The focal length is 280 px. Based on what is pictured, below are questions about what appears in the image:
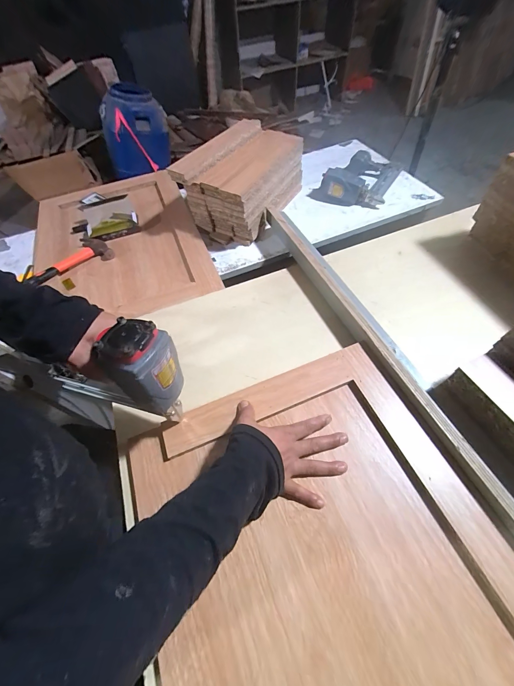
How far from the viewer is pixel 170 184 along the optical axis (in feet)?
2.710

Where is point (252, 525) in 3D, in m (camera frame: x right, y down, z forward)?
(-0.006, 0.224, 0.339)

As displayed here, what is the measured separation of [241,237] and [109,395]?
47.6 centimetres

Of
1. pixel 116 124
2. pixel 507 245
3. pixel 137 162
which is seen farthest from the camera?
pixel 137 162

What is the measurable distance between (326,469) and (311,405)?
0.299 feet

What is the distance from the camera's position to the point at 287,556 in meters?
0.319

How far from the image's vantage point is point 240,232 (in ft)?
2.214

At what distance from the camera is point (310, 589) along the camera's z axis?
30.2 centimetres

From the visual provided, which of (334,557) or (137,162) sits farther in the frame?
(137,162)

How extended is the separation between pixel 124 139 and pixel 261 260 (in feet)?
5.188

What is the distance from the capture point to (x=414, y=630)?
277 millimetres

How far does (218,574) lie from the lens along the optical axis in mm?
311

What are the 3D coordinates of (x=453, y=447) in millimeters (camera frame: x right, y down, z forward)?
(248, 132, 350)

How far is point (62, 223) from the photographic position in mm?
815

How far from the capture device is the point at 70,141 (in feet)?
6.371

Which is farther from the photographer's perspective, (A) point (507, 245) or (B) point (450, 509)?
(A) point (507, 245)

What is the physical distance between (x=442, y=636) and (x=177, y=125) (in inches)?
117.58

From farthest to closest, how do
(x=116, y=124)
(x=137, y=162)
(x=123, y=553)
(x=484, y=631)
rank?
(x=137, y=162), (x=116, y=124), (x=484, y=631), (x=123, y=553)

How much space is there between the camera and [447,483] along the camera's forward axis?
33.8 centimetres

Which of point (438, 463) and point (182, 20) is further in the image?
point (182, 20)

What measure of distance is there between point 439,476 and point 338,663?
0.724ft

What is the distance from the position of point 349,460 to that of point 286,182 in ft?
2.198

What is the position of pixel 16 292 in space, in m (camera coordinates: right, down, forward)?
(-0.235, -0.049, 0.270)
